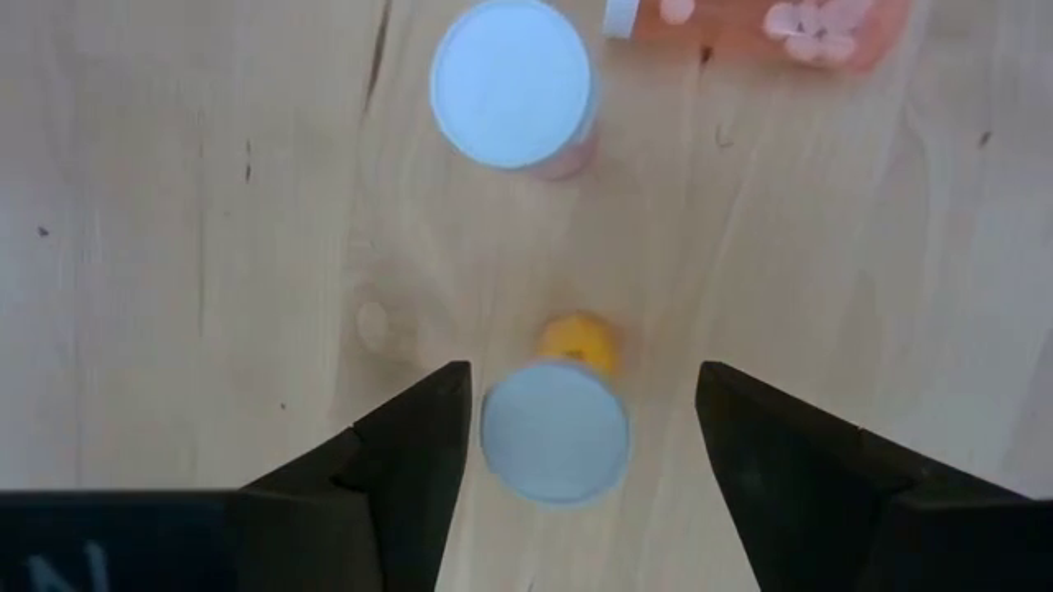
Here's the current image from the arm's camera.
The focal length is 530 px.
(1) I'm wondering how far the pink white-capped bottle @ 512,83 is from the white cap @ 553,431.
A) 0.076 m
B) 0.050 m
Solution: A
